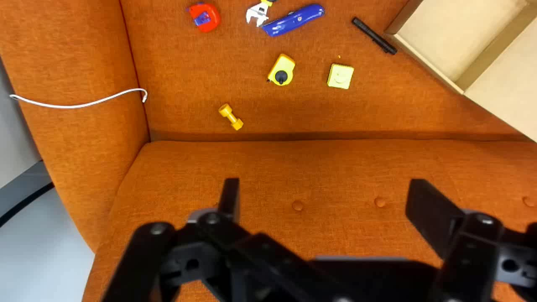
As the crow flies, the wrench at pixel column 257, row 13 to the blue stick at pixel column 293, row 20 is 0.08 m.
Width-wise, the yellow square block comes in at 0.05 m.
